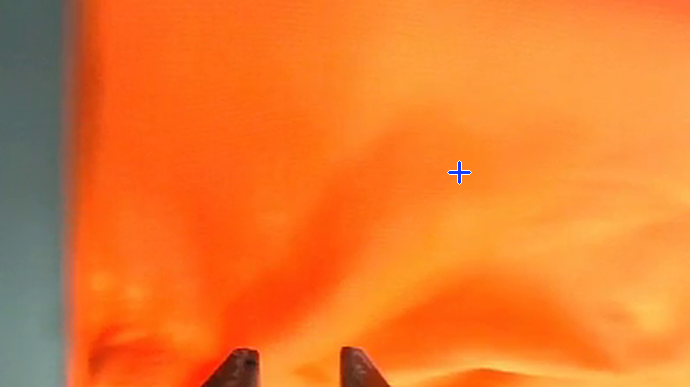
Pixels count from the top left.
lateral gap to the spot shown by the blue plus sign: Right: 4.3 cm
